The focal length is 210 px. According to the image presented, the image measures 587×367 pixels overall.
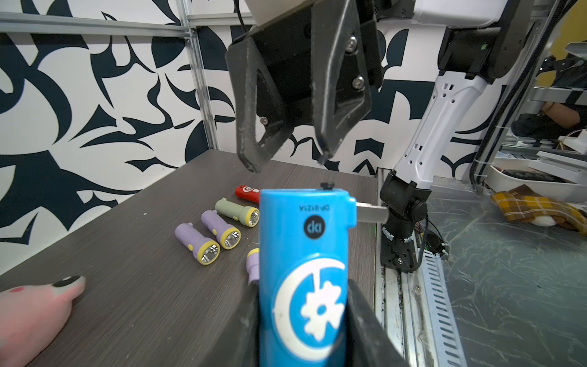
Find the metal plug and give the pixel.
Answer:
(371, 213)

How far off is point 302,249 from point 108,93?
761mm

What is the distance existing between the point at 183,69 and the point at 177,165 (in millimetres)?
342

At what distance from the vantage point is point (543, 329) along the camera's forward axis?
1.103 ft

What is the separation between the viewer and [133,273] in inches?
16.26

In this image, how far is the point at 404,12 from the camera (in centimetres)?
23.5

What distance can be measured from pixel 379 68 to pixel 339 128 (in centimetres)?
6.9

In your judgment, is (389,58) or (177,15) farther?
(177,15)

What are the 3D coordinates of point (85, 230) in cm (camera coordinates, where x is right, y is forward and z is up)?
(-53.1, 50.8, -12.7)

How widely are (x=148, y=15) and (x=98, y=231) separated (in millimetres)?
601

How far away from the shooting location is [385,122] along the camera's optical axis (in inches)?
27.42

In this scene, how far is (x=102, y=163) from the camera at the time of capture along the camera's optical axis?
57.1 cm

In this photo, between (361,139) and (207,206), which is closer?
(207,206)

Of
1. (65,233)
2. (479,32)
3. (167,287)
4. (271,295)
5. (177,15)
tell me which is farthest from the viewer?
(177,15)

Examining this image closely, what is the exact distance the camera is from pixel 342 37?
0.105 meters

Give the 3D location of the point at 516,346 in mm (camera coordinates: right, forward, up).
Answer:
(336, 317, -247)

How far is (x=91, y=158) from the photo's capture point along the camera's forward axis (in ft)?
1.788

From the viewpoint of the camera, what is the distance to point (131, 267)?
1.395 feet
